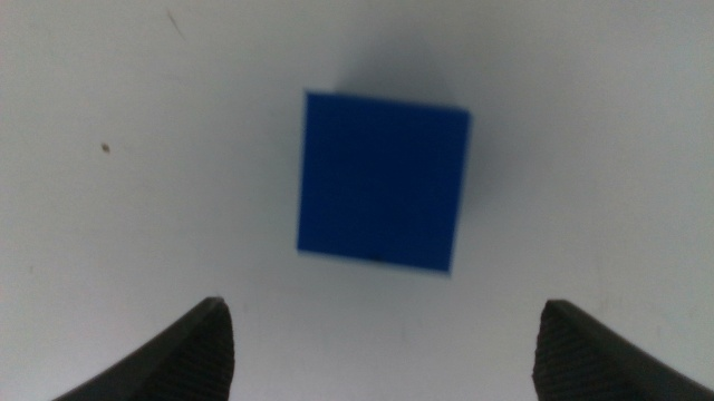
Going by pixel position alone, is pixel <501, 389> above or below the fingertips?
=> below
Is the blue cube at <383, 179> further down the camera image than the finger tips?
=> no
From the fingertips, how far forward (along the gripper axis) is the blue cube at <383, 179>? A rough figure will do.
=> 5 cm
